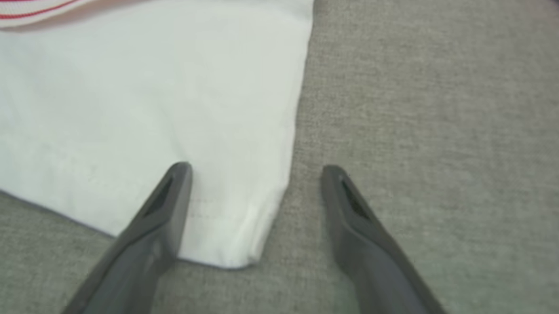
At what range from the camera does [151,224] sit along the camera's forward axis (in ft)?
0.26

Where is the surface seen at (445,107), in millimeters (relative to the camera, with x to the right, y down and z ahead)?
(57, -17, 117)

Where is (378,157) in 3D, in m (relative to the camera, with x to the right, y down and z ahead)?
(0.031, 0.000, 0.106)

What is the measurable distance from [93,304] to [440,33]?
149mm

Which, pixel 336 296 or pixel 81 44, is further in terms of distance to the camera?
pixel 81 44

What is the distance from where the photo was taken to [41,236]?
0.09 meters

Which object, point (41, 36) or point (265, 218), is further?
point (41, 36)

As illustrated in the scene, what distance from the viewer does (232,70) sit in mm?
122

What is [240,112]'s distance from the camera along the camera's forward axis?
0.11 metres

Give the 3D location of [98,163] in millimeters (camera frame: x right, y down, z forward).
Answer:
(-57, 2, 102)

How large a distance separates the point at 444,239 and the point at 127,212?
90 mm

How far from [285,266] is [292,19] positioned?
0.307ft

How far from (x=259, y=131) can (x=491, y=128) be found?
7.7 cm

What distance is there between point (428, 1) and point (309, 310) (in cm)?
13.9

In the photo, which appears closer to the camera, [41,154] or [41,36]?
[41,154]

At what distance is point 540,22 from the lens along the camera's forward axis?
0.485 feet

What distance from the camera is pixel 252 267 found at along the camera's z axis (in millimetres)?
88

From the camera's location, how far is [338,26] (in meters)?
0.14

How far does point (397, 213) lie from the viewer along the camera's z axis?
3.83 inches

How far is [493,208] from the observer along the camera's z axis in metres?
0.10
